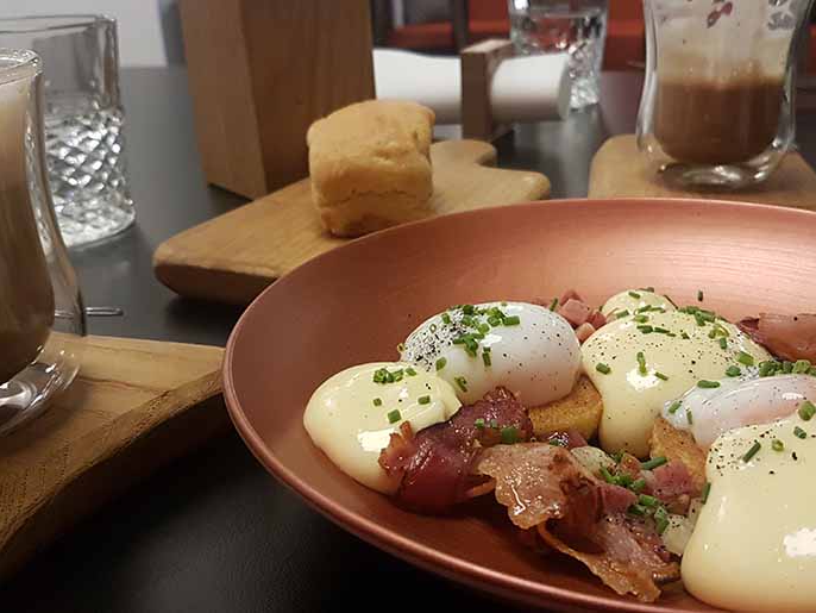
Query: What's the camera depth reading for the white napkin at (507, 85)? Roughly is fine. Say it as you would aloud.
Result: Seventy-four centimetres
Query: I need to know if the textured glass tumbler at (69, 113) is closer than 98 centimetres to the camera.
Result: Yes
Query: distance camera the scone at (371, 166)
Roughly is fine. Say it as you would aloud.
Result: Fifty-five centimetres
